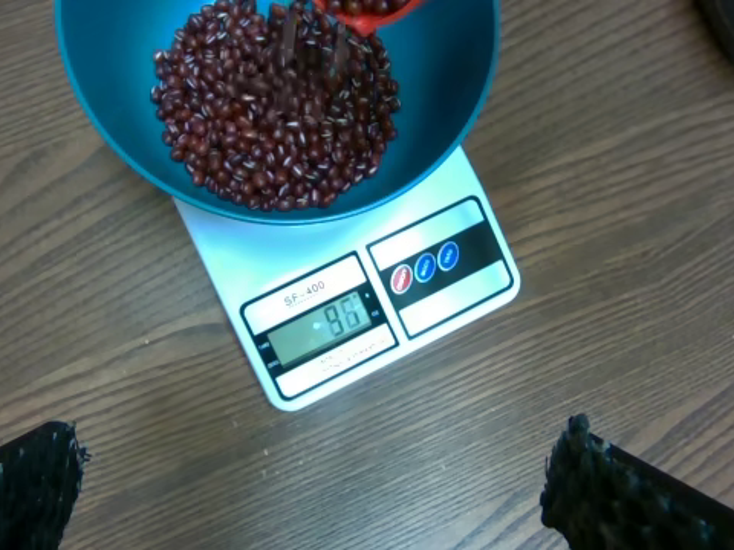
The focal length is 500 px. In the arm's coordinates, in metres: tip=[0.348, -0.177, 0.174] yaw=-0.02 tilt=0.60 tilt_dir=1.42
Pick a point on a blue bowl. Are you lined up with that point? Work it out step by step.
Blue bowl: pixel (112, 31)
Going straight down, the gripper lands at: (292, 384)
Gap right in the picture ≈ -0.082 m
Gap up in the picture ≈ 0.152 m
Picture right, in the arm's axes = (cos(yaw), sin(yaw)) = (cos(-0.02), sin(-0.02)) = (1.000, -0.020)
Picture up, in the arm's axes = (-sin(yaw), cos(yaw)) = (0.020, 1.000)
Move = gap right * picture right + gap up * picture up = -0.082 * (1.000, -0.020) + 0.152 * (0.020, 1.000) = (-0.079, 0.154) m
New position = tip + move = (0.348, -0.177) + (-0.079, 0.154) = (0.269, -0.023) m
Length of the move = sqrt((-0.079)^2 + 0.154^2) = 0.173 m
Lined up (within 0.02 m)? 0.173 >= 0.02, so no
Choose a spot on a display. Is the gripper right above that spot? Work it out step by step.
Display: pixel (329, 323)
Going straight down, the gripper lands at: (292, 384)
Gap right in the picture ≈ 0.018 m
Gap up in the picture ≈ 0.031 m
Picture right, in the arm's axes = (cos(yaw), sin(yaw)) = (cos(-0.02), sin(-0.02)) = (1.000, -0.020)
Picture up, in the arm's axes = (-sin(yaw), cos(yaw)) = (0.020, 1.000)
Move = gap right * picture right + gap up * picture up = 0.018 * (1.000, -0.020) + 0.031 * (0.020, 1.000) = (0.019, 0.031) m
New position = tip + move = (0.348, -0.177) + (0.019, 0.031) = (0.367, -0.146) m
Length of the move = sqrt(0.019^2 + 0.031^2) = 0.036 m
Lined up (within 0.02 m)? 0.036 >= 0.02, so no
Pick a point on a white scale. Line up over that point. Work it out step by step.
White scale: pixel (343, 291)
Going straight down, the gripper lands at: (292, 384)
Gap right in the picture ≈ 0.025 m
Gap up in the picture ≈ 0.049 m
Picture right, in the arm's axes = (cos(yaw), sin(yaw)) = (cos(-0.02), sin(-0.02)) = (1.000, -0.020)
Picture up, in the arm's axes = (-sin(yaw), cos(yaw)) = (0.020, 1.000)
Move = gap right * picture right + gap up * picture up = 0.025 * (1.000, -0.020) + 0.049 * (0.020, 1.000) = (0.026, 0.049) m
New position = tip + move = (0.348, -0.177) + (0.026, 0.049) = (0.374, -0.128) m
Length of the move = sqrt(0.026^2 + 0.049^2) = 0.055 m
Lined up to begin with (within 0.02 m)? 0.055 >= 0.02, so no
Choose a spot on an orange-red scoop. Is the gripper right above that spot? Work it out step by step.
Orange-red scoop: pixel (367, 22)
Going straight down, the gripper lands at: (292, 384)
Gap right in the picture ≈ 0.018 m
Gap up in the picture ≈ 0.125 m
Picture right, in the arm's axes = (cos(yaw), sin(yaw)) = (cos(-0.02), sin(-0.02)) = (1.000, -0.020)
Picture up, in the arm's axes = (-sin(yaw), cos(yaw)) = (0.020, 1.000)
Move = gap right * picture right + gap up * picture up = 0.018 * (1.000, -0.020) + 0.125 * (0.020, 1.000) = (0.020, 0.125) m
New position = tip + move = (0.348, -0.177) + (0.020, 0.125) = (0.368, -0.052) m
Length of the move = sqrt(0.020^2 + 0.125^2) = 0.127 m
Lined up (within 0.02 m)? 0.127 >= 0.02, so no
